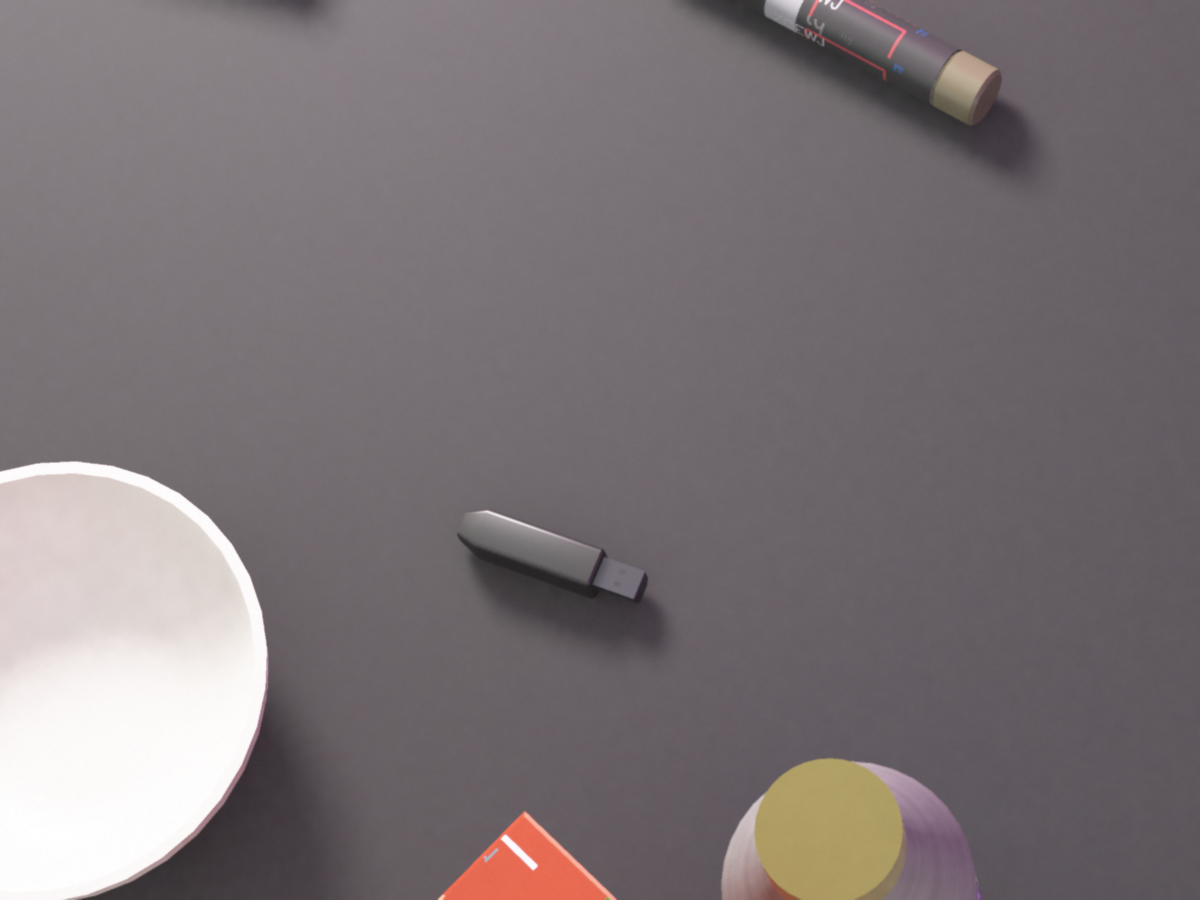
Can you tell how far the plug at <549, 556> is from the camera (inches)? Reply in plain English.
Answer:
The camera is 33.6 in from the plug at <549, 556>.
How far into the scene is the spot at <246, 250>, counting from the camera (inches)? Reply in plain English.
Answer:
That's 35.8 in.
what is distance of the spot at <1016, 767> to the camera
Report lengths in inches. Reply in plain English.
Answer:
It's roughly 32.6 in from the lens.
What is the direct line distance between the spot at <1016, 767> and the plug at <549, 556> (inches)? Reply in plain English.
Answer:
It comes to 5.2 in.
